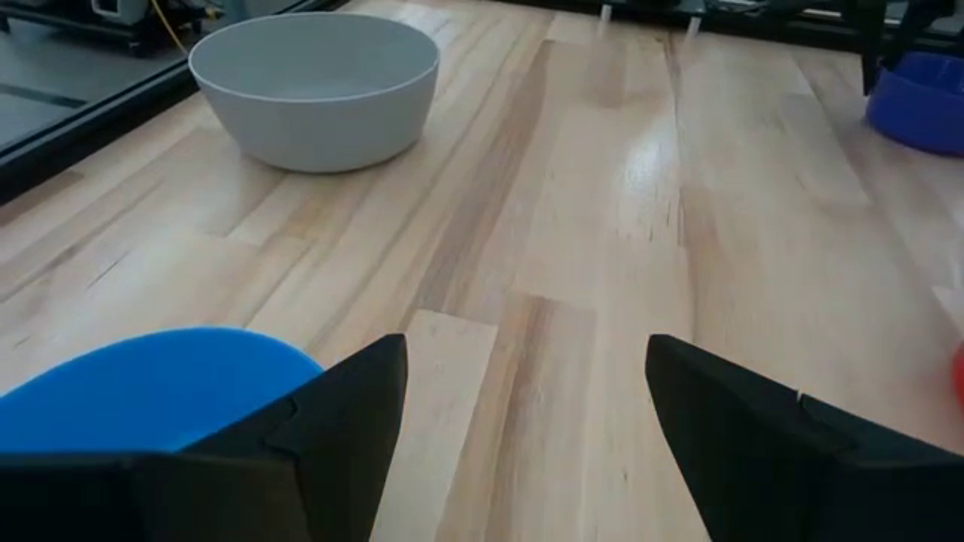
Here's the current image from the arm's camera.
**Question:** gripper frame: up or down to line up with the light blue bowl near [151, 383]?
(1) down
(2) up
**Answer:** 1

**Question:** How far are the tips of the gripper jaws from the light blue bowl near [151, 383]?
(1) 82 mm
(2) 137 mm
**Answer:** 2

